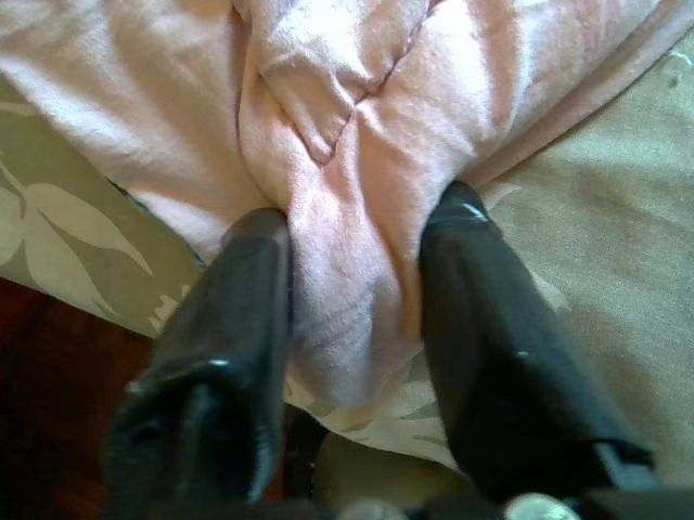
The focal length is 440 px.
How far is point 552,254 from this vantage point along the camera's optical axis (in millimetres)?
89

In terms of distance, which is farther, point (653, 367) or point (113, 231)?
point (113, 231)

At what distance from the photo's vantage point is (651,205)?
0.282ft

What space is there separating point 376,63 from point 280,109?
2.2 cm

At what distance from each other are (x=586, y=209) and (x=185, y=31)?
3.53 inches

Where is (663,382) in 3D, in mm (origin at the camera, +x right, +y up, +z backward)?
(63, -25, -84)

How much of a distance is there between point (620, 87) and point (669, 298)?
0.044m

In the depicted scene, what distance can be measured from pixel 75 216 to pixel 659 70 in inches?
5.35

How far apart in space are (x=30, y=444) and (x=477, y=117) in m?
1.102

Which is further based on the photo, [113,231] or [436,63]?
[113,231]

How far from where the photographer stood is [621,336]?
8.7 centimetres

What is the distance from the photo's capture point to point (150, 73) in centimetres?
9.3

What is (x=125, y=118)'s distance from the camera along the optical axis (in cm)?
9.7

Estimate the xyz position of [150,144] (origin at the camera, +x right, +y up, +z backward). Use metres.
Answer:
(-0.043, 0.025, -0.098)

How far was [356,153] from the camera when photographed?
83 mm

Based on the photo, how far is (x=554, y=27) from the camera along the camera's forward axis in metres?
0.078

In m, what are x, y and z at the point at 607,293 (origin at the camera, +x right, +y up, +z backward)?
(0.055, -0.008, -0.088)

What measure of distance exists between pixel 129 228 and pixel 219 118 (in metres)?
0.038

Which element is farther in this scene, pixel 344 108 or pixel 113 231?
pixel 113 231

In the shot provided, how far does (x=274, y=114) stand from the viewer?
8.9 centimetres

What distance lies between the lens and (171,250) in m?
0.105
